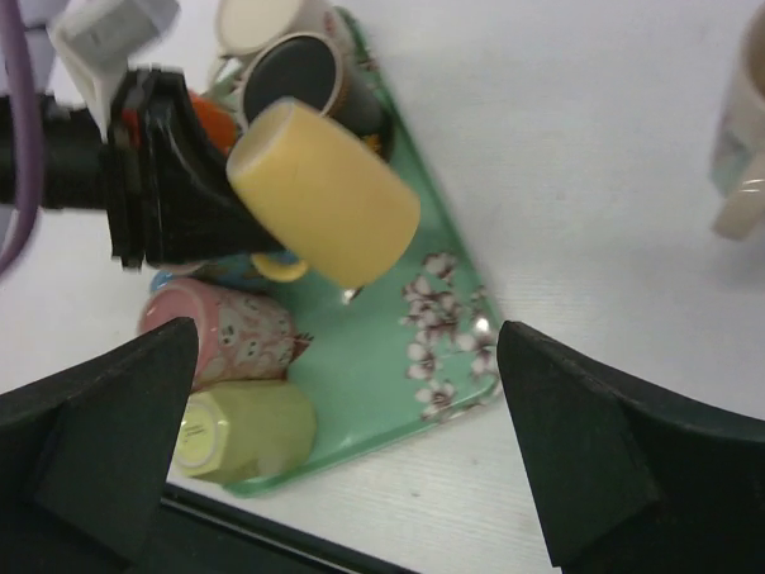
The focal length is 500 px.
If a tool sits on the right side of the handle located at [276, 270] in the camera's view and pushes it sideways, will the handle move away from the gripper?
yes
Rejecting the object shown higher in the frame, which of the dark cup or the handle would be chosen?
the handle
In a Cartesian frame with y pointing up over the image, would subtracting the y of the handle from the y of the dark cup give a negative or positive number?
positive
